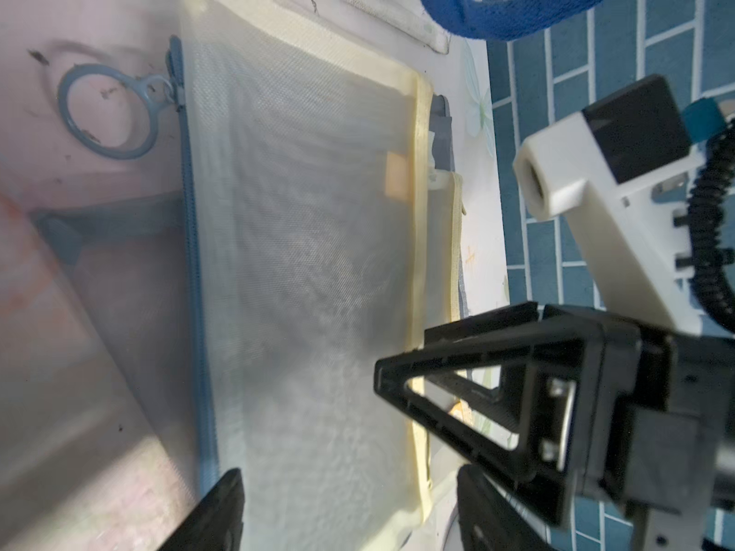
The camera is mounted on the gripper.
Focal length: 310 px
What depth does the camera see the spot at (57, 76) at? Round it. Say it as you would aloud.
Nine centimetres
camera to the spot at (120, 268) distance pls
Round it. Say it as you would aloud.
Ten centimetres
Please verify whether the lens is less than 4 centimetres from the spot at (95, 447). (yes/no)
No
Estimate the camera's range to the spot at (276, 257). Round it. Say it as you would aloud.
Fourteen centimetres
How far back from the lens is the spot at (52, 472)? Round it. Say it as you would aloud.
Eight centimetres
Along the viewing direction, how far away is the spot at (5, 114)? Round it. Say it as you would aloud.
Eight centimetres
Less than 20 centimetres between the lens and the spot at (31, 329)? (yes/no)
Yes
How far is it from the spot at (31, 329) over to the spot at (5, 114)? Round it. Say it as you would aloud.
Six centimetres
